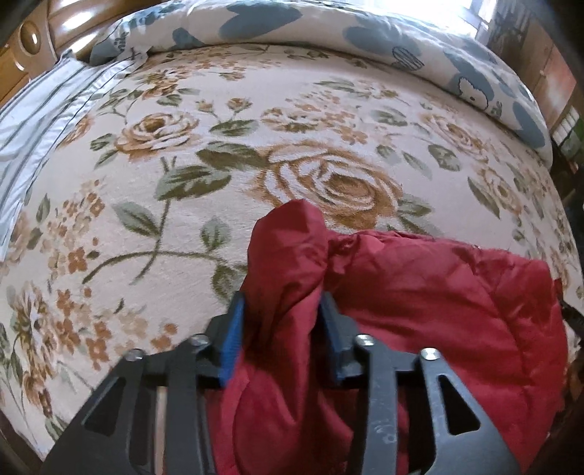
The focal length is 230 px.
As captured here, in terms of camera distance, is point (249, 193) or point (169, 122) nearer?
point (249, 193)

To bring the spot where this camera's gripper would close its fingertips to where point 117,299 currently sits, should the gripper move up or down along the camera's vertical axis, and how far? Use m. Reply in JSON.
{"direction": "down", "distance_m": 0.023}

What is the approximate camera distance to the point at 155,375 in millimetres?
61

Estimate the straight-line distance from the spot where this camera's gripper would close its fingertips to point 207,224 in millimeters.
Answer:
121

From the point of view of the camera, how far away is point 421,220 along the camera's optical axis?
0.226 metres

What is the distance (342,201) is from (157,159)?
0.233m

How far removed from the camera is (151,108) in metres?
0.300

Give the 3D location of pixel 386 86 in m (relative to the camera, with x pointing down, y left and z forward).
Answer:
(-0.338, -0.234, 0.374)

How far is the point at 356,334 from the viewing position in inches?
3.12

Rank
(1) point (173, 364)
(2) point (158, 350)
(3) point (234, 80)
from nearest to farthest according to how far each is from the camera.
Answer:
(1) point (173, 364) < (2) point (158, 350) < (3) point (234, 80)

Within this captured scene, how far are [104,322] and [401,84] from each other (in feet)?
2.287

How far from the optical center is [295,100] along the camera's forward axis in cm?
31.2

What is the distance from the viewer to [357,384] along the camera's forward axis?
0.204ft

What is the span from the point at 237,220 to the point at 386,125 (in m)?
0.280

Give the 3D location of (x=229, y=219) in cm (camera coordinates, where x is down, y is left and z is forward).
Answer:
(-2.0, 5.0, 21.7)

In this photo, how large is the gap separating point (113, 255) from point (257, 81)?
365 millimetres

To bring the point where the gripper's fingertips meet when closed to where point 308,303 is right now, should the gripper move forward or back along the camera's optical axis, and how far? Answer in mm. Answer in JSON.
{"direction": "back", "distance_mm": 34}

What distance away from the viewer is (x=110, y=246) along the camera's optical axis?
0.194 metres

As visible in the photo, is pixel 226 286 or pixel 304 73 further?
pixel 304 73

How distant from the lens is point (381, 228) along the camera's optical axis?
218 mm

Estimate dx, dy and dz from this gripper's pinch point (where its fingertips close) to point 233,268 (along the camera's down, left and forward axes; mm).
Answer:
(-9, 42, 67)

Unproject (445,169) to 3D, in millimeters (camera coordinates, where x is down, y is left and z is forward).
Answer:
(-109, -255, 269)

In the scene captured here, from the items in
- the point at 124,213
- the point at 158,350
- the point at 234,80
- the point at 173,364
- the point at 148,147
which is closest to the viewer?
the point at 173,364

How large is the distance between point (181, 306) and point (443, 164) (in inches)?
15.74

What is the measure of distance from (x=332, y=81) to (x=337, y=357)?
1.511 feet

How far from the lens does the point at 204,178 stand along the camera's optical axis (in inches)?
9.25

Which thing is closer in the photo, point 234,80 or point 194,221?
point 194,221
